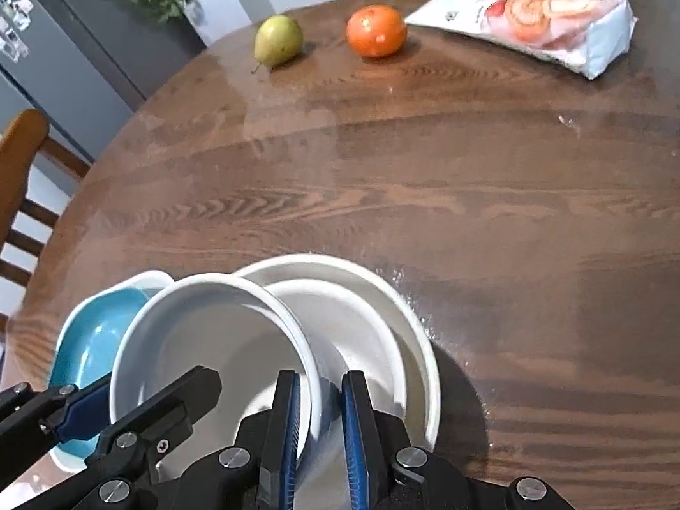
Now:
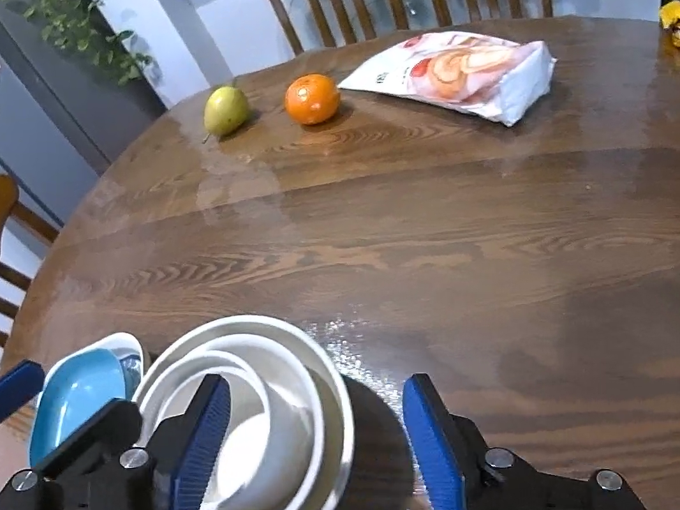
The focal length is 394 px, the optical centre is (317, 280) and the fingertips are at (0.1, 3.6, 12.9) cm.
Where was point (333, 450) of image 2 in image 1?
[417, 420]
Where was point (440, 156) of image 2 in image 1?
[517, 100]
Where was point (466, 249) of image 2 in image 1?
[549, 201]
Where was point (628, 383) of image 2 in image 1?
out of view
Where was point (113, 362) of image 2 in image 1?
[142, 302]
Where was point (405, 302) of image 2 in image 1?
[482, 252]
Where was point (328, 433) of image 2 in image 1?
[411, 401]
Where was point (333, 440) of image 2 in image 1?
[415, 408]
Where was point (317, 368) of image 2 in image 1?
[395, 324]
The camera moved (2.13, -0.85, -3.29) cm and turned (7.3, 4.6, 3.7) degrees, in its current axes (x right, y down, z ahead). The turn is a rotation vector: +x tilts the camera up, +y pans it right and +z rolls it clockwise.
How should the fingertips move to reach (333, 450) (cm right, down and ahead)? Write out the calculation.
In image 1: (417, 420)
Lens distortion: small
With the camera's turn undone = (417, 420) rotated by (-7.3, -4.6, -3.7) degrees = (399, 470)
Shift in x = 399 − 333 = 66 px
Pixels from centre = 399 − 317 = 82 px
Depth = (focal length × move right − pixels from centre × move ahead) ÷ shift = (394 × 2.13 − 82 × (-3.29)) ÷ 66 = (839.22 − (-269.78)) ÷ 66 = 1109 ÷ 66 = 16.8 cm
Right of the camera ≈ 0.8 cm
Down from the camera ≈ 7.7 cm
From the fingertips = (right, down, depth) − fingertips = (0.8, 7.7, 16.8) − (0.1, 3.6, 12.9) = (0.7, 4.1, 3.9) cm
Between the fingers? no
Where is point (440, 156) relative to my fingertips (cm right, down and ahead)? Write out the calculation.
In image 1: (517, 100)
Lens distortion: too large to triangulate
Estimated depth ≈ 32.2 cm
Right of the camera ≈ 10.8 cm
Down from the camera ≈ -11.0 cm
From the fingertips = (right, down, depth) − fingertips = (10.8, -11.0, 32.2) − (0.1, 3.6, 12.9) = (10.7, -14.6, 19.3) cm
Between the fingers? no
